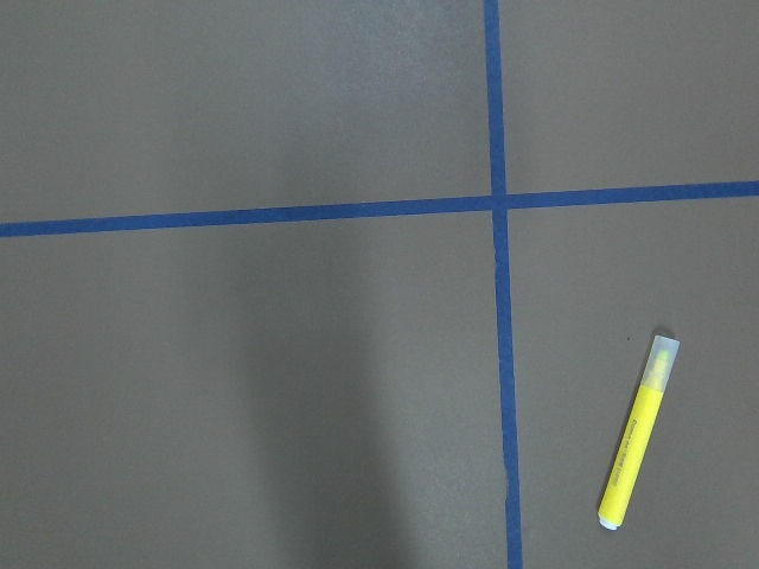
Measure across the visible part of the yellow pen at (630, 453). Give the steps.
True size ≈ 13.3 cm
Opposite edges: (607, 527), (667, 336)
Apparent size = √((667 − 607)² + (527 − 336)²) = 200 px
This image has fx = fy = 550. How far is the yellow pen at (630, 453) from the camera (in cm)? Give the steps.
Depth = focal length × true size ÷ apparent size = 550 × 13.3 ÷ 200 = 36.6 cm
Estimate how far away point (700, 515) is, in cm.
37.1
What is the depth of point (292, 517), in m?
0.39
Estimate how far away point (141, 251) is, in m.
0.39
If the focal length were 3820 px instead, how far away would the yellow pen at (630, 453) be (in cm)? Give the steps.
Depth = focal length × true size ÷ apparent size = 3820 × 13.3 ÷ 200 = 254.0 cm
